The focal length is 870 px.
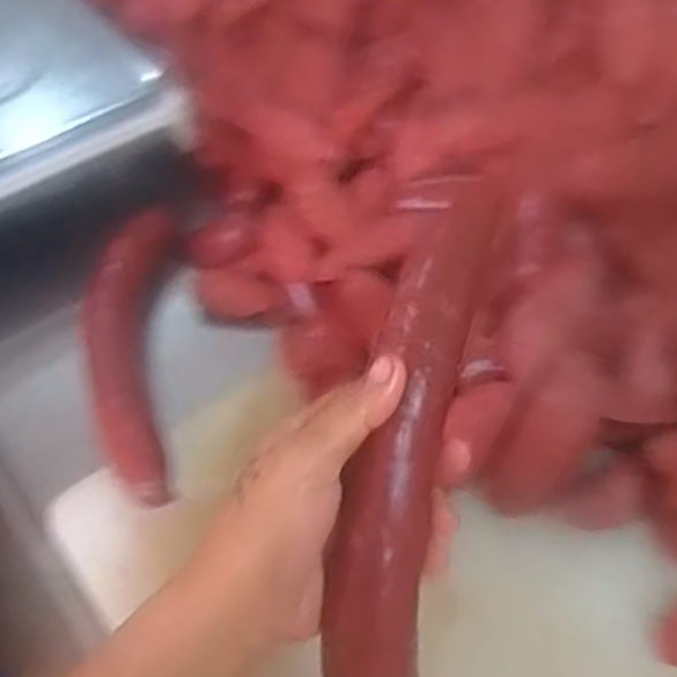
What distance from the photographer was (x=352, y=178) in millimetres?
628

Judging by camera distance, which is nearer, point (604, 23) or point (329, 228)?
point (604, 23)

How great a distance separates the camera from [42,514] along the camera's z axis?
52.0 centimetres

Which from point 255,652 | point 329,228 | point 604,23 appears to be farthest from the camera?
point 329,228

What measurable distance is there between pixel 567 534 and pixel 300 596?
0.216 metres

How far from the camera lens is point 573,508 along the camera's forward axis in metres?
0.495

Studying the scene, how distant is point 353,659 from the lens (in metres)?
0.340

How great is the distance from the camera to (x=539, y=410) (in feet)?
1.609

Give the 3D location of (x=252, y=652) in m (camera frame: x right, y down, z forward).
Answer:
(-0.033, 0.119, 0.328)

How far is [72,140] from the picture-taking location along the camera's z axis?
66.7cm

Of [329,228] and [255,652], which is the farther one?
[329,228]

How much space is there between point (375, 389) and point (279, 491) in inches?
2.12

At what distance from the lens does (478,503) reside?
0.501m

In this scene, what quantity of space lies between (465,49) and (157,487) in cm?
35.8

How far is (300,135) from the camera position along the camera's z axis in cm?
64.7

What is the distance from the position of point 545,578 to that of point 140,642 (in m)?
0.251

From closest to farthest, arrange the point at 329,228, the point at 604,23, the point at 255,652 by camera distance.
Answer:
the point at 255,652, the point at 604,23, the point at 329,228

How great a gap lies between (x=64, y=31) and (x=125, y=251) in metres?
0.219

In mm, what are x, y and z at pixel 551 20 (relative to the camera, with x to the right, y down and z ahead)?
(138, -207, 571)

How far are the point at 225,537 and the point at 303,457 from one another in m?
0.042

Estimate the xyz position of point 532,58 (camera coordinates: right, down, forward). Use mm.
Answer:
(127, -183, 574)

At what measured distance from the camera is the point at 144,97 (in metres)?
0.678
